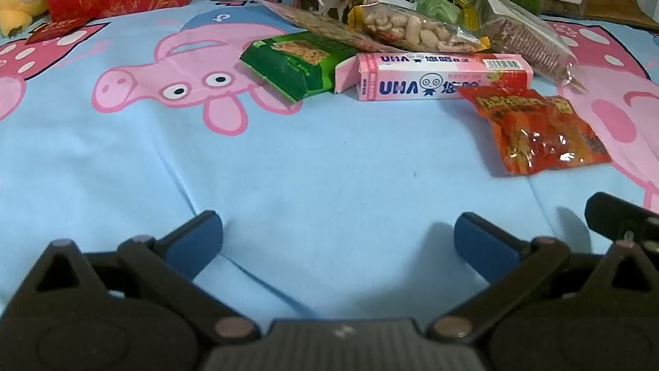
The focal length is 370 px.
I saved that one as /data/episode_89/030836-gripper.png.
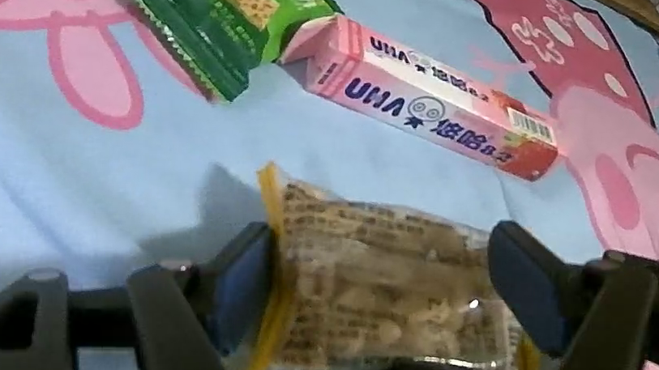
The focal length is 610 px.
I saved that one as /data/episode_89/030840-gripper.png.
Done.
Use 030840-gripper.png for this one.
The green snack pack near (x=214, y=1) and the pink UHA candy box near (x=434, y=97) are 3.4 inches apart.
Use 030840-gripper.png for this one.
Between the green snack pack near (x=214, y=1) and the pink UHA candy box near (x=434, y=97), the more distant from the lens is the pink UHA candy box.
